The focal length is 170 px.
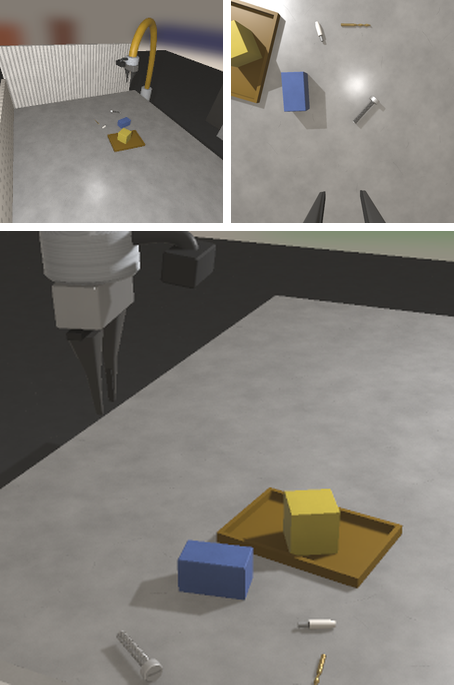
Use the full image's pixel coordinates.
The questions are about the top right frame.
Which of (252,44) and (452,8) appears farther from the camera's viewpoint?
(452,8)

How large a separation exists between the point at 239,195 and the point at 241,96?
0.708 ft

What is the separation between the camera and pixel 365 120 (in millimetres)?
349

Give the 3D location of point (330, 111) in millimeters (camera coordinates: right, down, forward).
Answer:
(-25, 0, 346)

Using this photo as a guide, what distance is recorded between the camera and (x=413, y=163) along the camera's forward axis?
36.4cm

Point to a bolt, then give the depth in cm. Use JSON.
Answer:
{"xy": [366, 108], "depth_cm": 33.4}

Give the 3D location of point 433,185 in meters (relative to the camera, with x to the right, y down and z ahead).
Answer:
(0.198, 0.163, 0.371)

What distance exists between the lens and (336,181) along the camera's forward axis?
36.6cm

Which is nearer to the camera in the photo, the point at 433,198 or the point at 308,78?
the point at 308,78

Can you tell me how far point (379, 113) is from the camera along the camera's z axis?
0.348m

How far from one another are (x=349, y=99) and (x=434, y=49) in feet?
0.637

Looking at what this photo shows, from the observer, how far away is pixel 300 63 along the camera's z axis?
333mm

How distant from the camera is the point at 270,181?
364 millimetres

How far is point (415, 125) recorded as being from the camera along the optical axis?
1.157 ft

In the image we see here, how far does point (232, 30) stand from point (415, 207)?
493 mm

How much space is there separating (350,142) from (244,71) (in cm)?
25.3

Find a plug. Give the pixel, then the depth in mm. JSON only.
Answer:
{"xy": [319, 31], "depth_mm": 317}

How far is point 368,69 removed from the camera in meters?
0.336

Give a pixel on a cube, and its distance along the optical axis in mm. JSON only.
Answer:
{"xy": [243, 46], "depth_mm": 274}

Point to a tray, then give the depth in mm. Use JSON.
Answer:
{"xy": [264, 38], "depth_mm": 322}

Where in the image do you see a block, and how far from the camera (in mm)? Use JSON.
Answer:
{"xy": [295, 91], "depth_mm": 300}

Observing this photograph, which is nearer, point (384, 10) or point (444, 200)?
point (384, 10)
